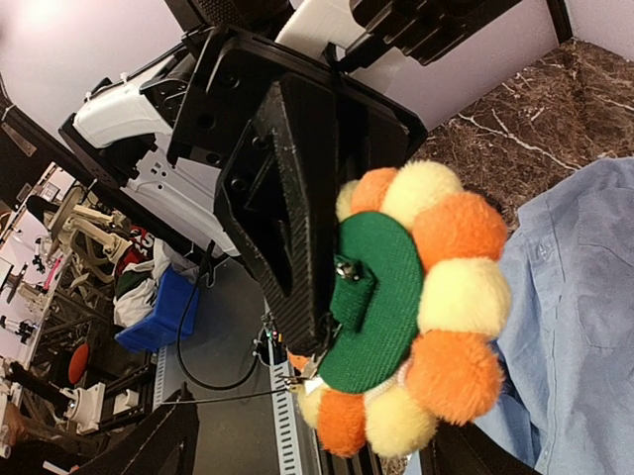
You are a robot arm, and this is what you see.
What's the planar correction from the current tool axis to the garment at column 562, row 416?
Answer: 0.177 metres right; 0.097 metres down
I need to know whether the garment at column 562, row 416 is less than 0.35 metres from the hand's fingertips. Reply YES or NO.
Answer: YES
